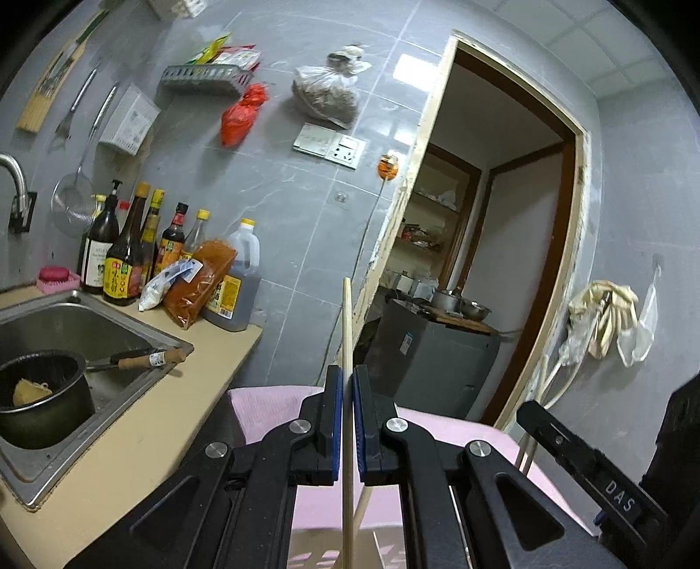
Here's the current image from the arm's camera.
<question>In terms of distance to the camera, which is greater: the grey tiled wall at 280,210 or the wooden chopstick at 347,333?</question>
<answer>The grey tiled wall</answer>
<question>What distance is the spot at 466,120 from the camera at? I need it in centimetres.</question>
<answer>136.4 cm</answer>
<question>Between the grey tiled wall at 280,210 and the spot at 429,310, what's the distance? I need it in centimetres.</question>
<answer>90.4 cm</answer>
